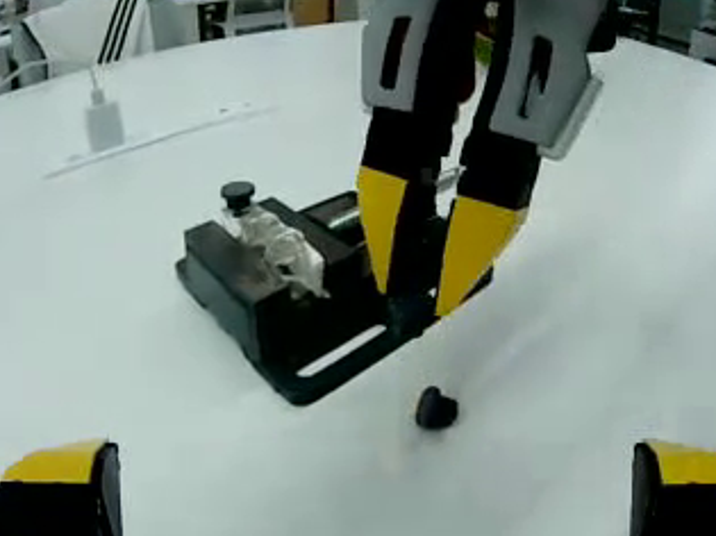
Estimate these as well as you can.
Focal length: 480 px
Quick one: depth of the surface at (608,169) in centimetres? 43.0cm
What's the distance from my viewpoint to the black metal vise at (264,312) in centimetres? 20.3cm
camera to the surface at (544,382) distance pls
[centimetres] 21.6cm
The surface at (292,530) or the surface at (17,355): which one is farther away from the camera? The surface at (17,355)
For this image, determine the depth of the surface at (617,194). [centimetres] 38.5cm
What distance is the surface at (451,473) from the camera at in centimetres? 17.8cm
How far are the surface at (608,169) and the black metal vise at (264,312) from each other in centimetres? 38.6cm
